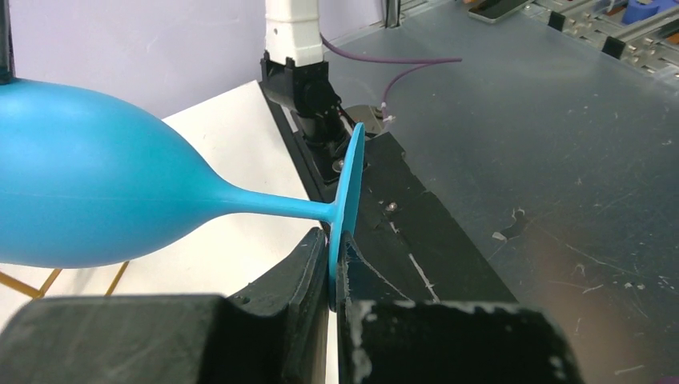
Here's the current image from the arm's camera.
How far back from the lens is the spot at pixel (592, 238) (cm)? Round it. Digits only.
37
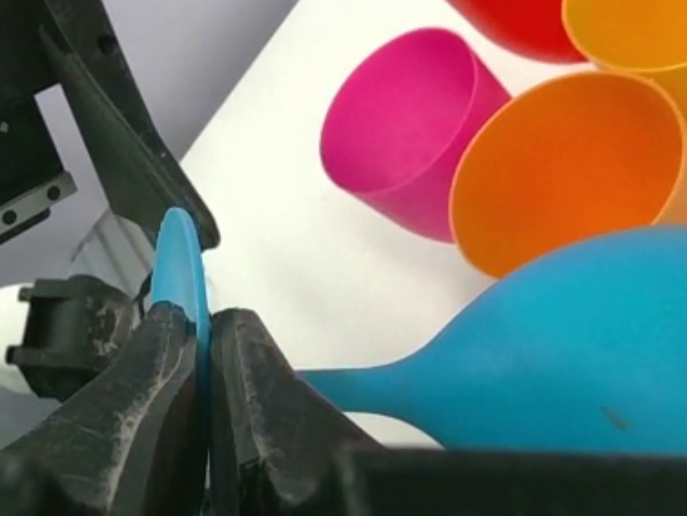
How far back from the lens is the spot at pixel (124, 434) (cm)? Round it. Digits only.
8
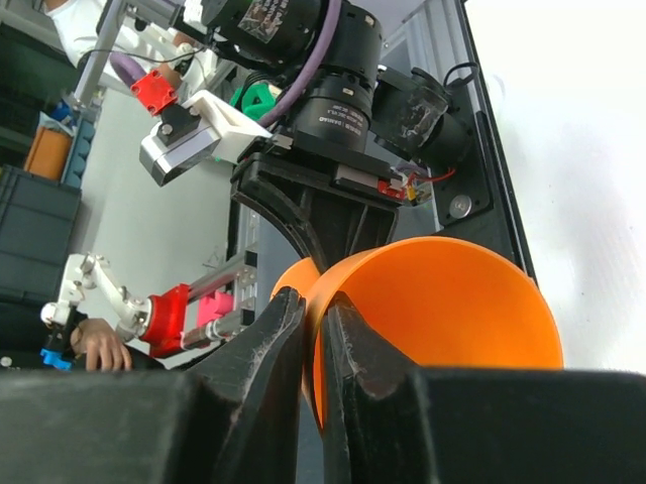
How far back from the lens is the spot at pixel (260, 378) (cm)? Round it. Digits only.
7
